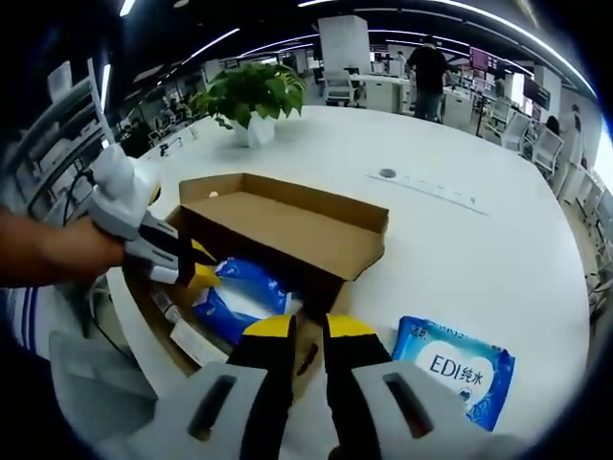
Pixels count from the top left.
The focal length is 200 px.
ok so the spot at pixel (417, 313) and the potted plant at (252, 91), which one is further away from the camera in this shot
potted plant at (252, 91)
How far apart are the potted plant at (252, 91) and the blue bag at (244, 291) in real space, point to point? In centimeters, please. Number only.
54.5
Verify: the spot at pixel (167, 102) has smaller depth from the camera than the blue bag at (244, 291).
no
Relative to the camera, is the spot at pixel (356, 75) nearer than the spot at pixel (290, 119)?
no
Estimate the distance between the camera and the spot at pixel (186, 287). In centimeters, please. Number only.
19.6
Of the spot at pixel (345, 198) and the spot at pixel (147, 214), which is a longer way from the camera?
spot at pixel (345, 198)
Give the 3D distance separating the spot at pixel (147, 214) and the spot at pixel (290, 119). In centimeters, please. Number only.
81.7
